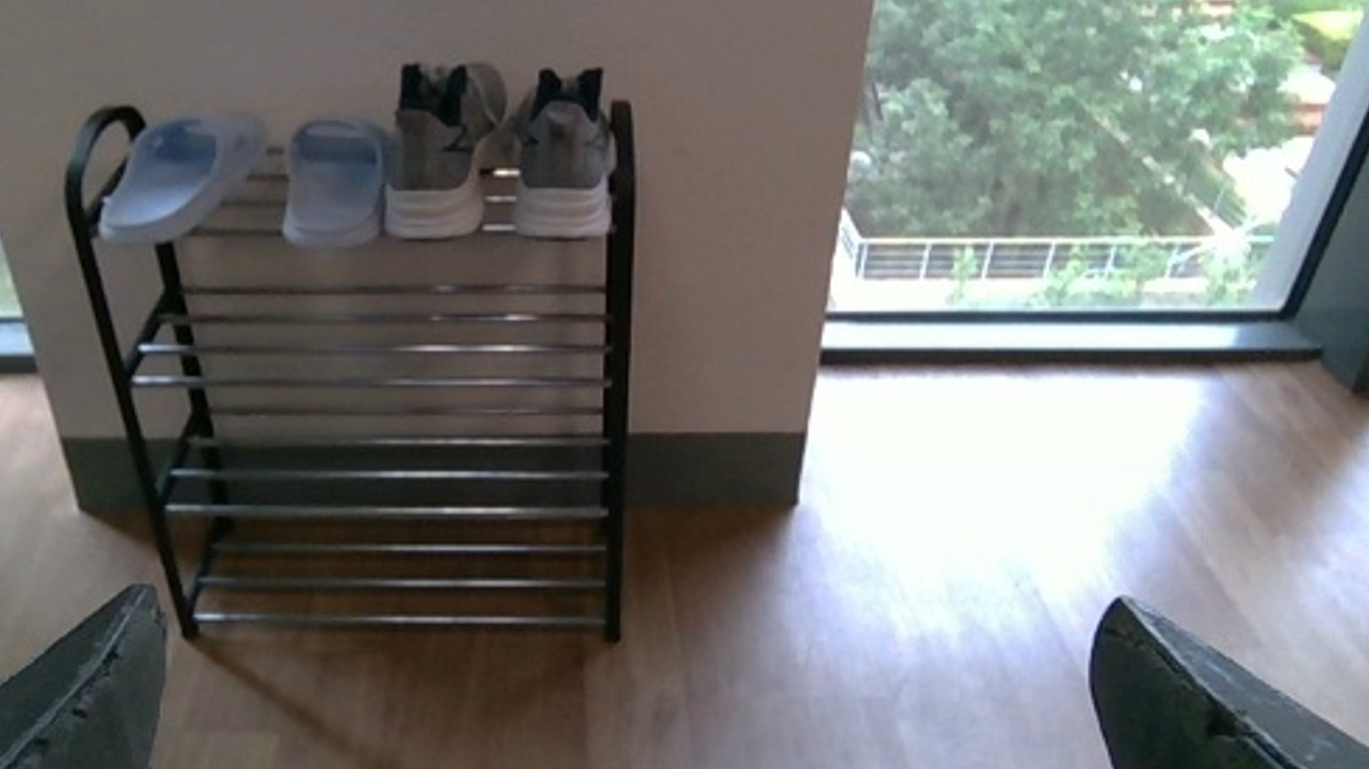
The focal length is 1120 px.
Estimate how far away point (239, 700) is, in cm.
108.5
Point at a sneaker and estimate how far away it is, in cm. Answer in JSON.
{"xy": [447, 108], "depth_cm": 94.5}
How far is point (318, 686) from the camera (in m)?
1.099
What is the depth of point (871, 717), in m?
1.079
